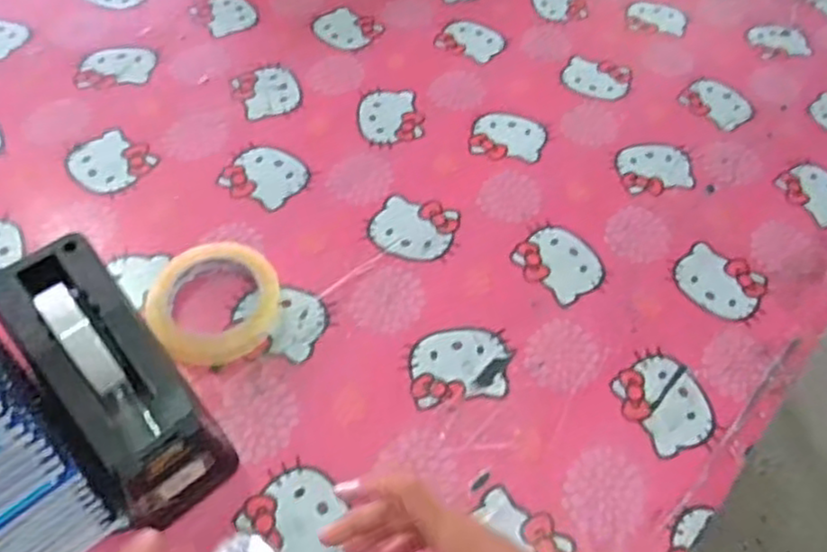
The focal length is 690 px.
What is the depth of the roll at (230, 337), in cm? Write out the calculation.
Edges: (142, 307), (281, 306)
Physical size ~ 11.8 cm
Apparent size = sqrt((281 - 142)**2 + (307 - 306)**2) = 139 px
Depth = focal length * physical size / apparent size = 690 * 11.8 / 139 = 58.6 cm
